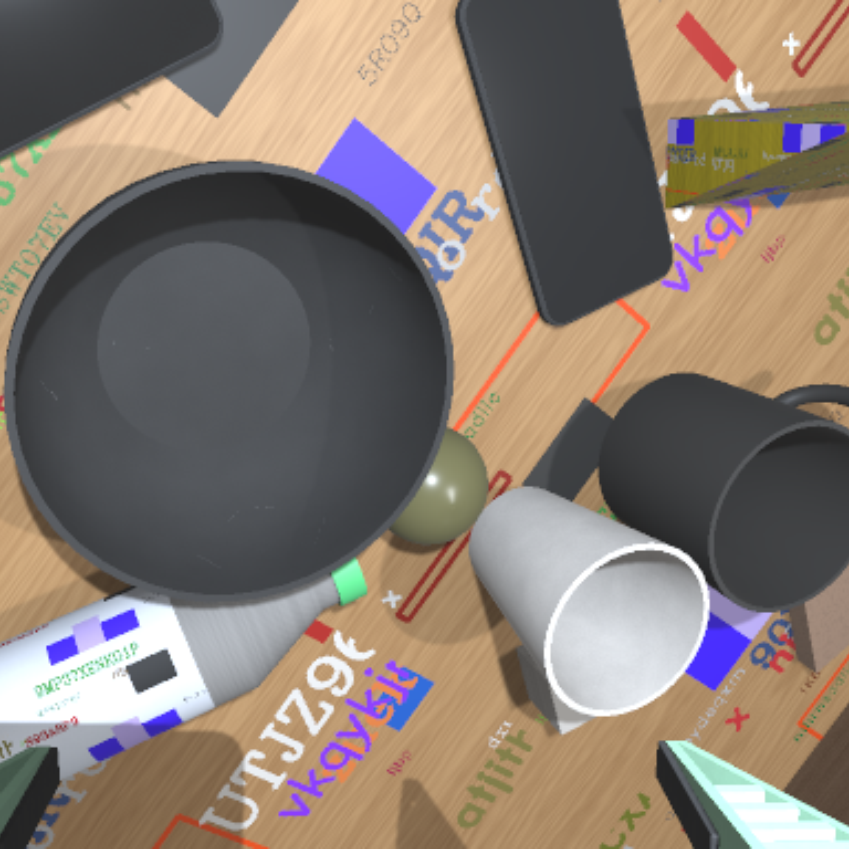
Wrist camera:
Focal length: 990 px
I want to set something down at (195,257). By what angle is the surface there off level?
0 deg.

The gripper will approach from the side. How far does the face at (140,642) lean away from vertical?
46 deg.

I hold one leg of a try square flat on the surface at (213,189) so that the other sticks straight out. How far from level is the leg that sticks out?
28 deg.

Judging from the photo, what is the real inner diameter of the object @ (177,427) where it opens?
16.1 centimetres.

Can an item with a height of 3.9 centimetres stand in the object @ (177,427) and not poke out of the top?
Yes.

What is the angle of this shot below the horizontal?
61 deg.

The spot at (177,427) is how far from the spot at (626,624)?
23.8 centimetres.

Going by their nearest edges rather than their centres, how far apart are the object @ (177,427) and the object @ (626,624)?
7.7 centimetres.

